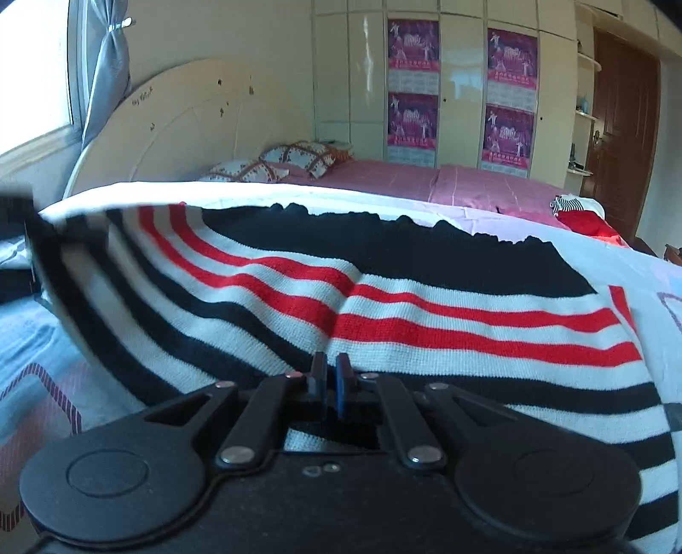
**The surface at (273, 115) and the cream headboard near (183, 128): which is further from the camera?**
the surface at (273, 115)

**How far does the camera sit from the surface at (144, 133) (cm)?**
about 100 cm

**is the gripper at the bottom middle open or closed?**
it's closed or very nearly, with its two fingertips close together.

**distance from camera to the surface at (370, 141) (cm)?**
about 242 cm

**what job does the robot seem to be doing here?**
it looks like it's folding or straightening a striped knit top on a bed.

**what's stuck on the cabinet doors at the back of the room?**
purple and pink posters

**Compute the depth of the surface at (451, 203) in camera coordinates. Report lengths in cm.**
about 111 cm

